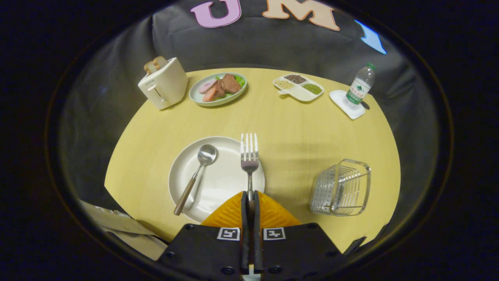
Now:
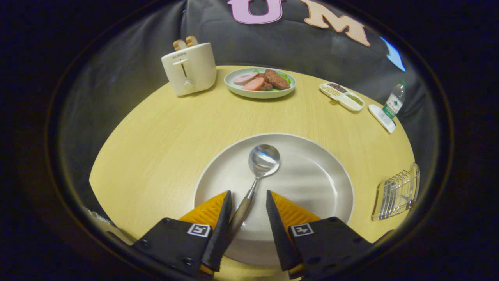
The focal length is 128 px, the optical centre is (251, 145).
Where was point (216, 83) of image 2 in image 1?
[186, 94]
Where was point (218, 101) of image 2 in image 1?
[186, 112]
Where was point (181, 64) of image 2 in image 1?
[154, 88]
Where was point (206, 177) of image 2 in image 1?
[175, 169]
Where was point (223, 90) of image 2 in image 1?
[191, 100]
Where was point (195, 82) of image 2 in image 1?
[168, 99]
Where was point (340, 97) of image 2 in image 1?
[291, 89]
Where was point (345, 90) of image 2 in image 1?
[304, 80]
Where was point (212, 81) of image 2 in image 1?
[182, 93]
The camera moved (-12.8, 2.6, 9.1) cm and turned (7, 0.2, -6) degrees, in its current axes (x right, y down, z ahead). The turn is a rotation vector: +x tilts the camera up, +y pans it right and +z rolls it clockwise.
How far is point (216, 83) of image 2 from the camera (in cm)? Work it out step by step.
Match in image 1: (186, 94)
Lens distortion: too large to triangulate
Depth by eye ≈ 37.5 cm
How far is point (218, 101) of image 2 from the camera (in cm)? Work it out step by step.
Match in image 1: (186, 112)
Lens distortion: too large to triangulate
Depth by eye ≈ 31.1 cm
